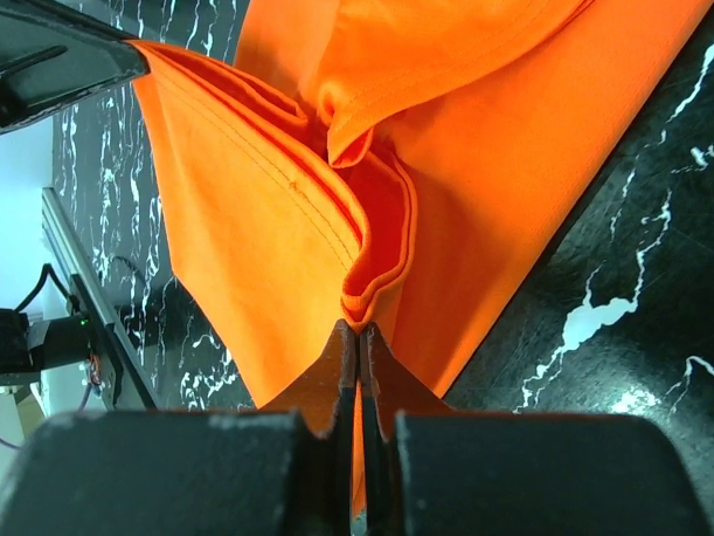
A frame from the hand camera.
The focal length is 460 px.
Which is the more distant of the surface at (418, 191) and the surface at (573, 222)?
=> surface at (418, 191)
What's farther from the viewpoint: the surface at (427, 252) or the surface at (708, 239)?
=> surface at (427, 252)
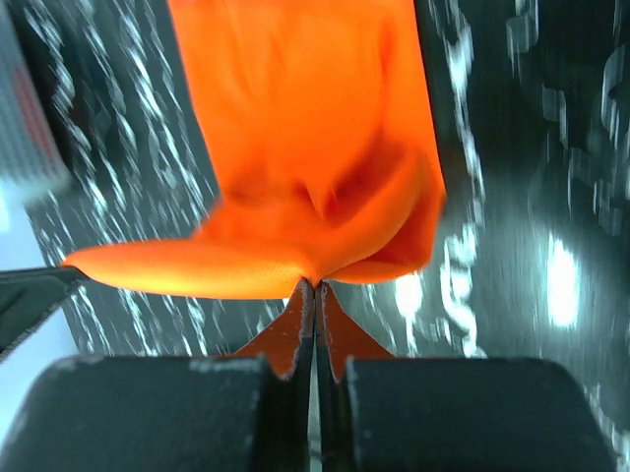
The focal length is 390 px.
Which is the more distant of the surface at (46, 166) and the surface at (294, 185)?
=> surface at (46, 166)
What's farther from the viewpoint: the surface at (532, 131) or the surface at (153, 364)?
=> surface at (532, 131)
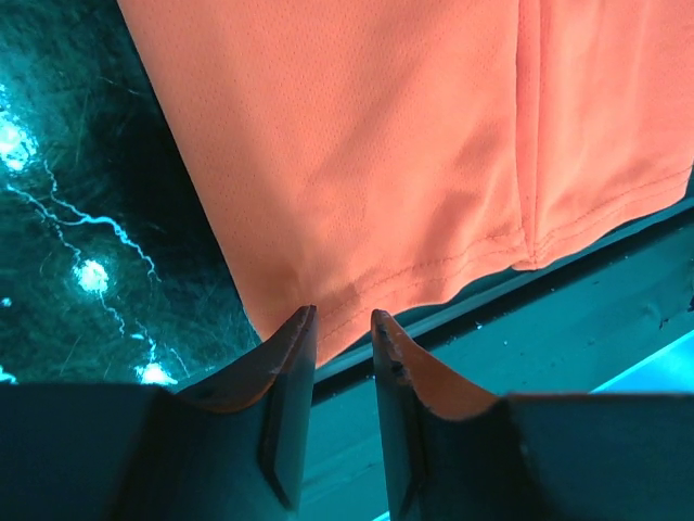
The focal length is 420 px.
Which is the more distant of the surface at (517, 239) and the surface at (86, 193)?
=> surface at (517, 239)
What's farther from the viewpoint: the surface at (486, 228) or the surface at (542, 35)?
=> surface at (486, 228)
